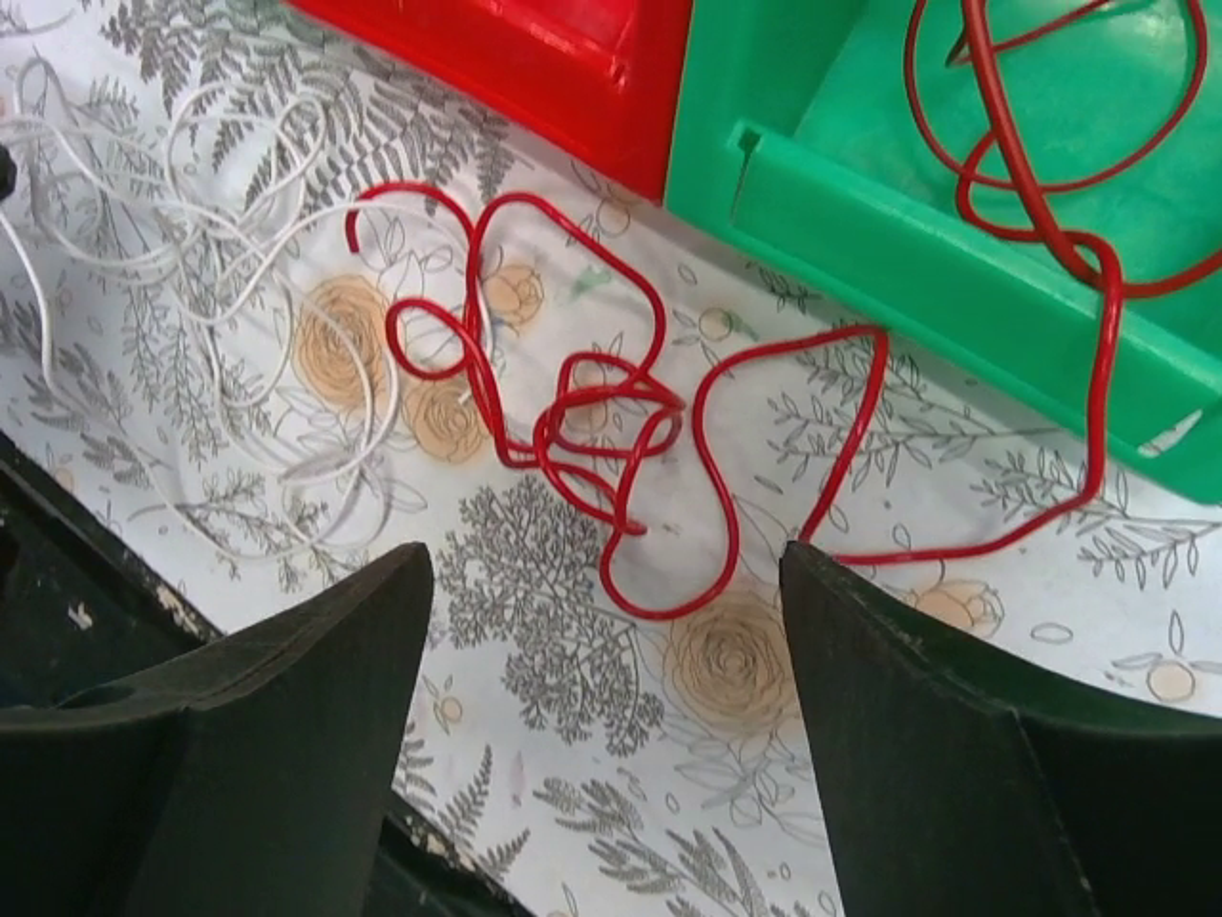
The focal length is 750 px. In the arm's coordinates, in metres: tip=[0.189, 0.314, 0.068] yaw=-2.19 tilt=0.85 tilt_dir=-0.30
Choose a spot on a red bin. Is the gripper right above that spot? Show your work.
Red bin: pixel (583, 71)
Spot straight below the gripper: (676, 523)
Error right in the picture ≈ -0.006 m
Error up in the picture ≈ 0.098 m
Picture right, in the arm's axes = (cos(yaw), sin(yaw)) = (cos(-2.19), sin(-2.19)) = (-0.580, -0.814)
Picture up, in the arm's axes = (-sin(yaw), cos(yaw)) = (0.814, -0.580)
Move = error right · picture right + error up · picture up = -0.006 · (-0.580, -0.814) + 0.098 · (0.814, -0.580) = (0.083, -0.052) m
Target = tip + move = (0.189, 0.314) + (0.083, -0.052) = (0.272, 0.262) m
Length of the move = √(0.083² + (-0.052)²) = 0.098 m
Lined up (within 0.02 m)? 0.098 ≥ 0.02, so no
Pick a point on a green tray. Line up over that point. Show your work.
Green tray: pixel (804, 163)
Spot straight below the gripper: (676, 523)
Error right in the picture ≈ 0.038 m
Error up in the picture ≈ 0.075 m
Picture right, in the arm's axes = (cos(yaw), sin(yaw)) = (cos(-2.19), sin(-2.19)) = (-0.580, -0.814)
Picture up, in the arm's axes = (-sin(yaw), cos(yaw)) = (0.814, -0.580)
Move = error right · picture right + error up · picture up = 0.038 · (-0.580, -0.814) + 0.075 · (0.814, -0.580) = (0.039, -0.074) m
Target = tip + move = (0.189, 0.314) + (0.039, -0.074) = (0.228, 0.240) m
Length of the move = √(0.039² + (-0.074)²) = 0.084 m
Lined up to begin with (within 0.02 m)? 0.084 ≥ 0.02, so no
